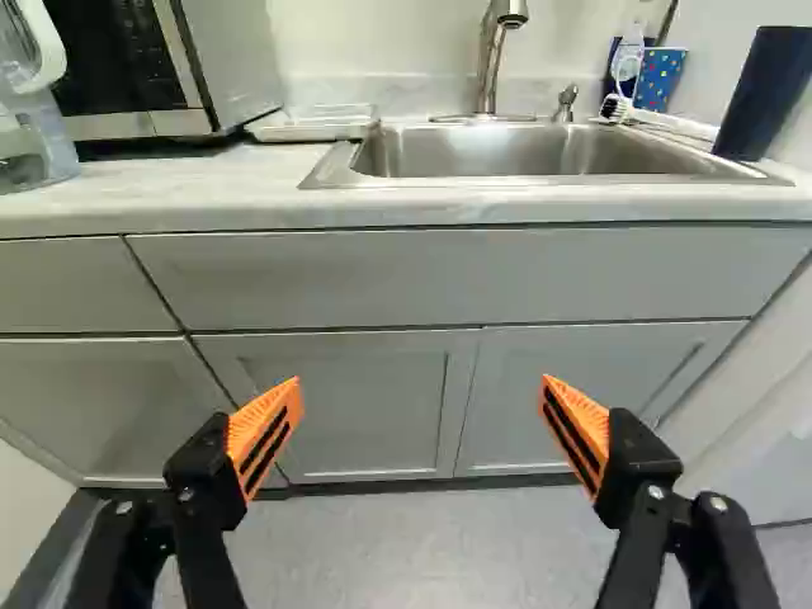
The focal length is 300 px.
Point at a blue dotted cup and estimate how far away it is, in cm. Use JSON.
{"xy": [664, 62], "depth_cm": 60.7}
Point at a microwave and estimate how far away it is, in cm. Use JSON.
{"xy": [159, 69], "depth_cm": 40.0}
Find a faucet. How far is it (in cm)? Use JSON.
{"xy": [505, 15], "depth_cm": 46.3}
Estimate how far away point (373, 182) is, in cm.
37.1
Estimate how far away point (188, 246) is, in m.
0.361
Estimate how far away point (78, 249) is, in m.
0.357
